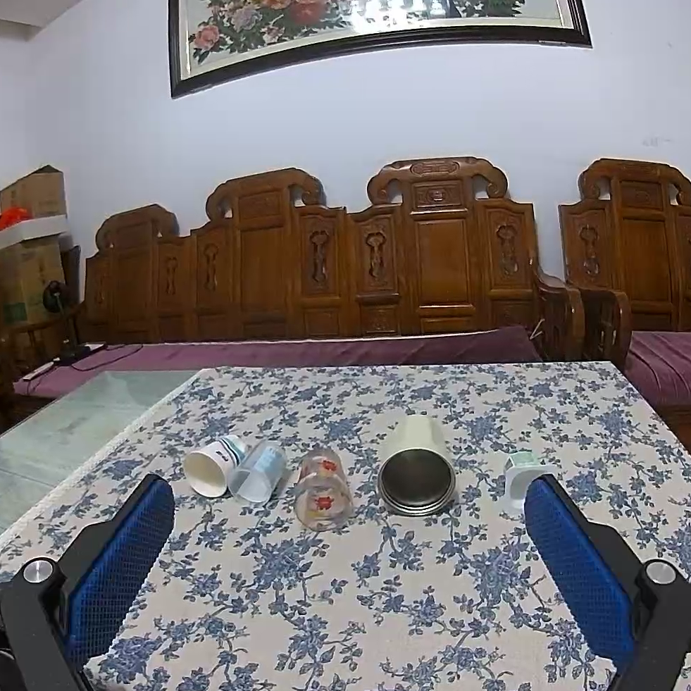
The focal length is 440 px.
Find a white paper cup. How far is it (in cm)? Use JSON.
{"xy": [208, 468], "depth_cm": 55.3}
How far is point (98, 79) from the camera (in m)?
1.668
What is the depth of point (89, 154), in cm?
182.1
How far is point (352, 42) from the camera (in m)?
1.397
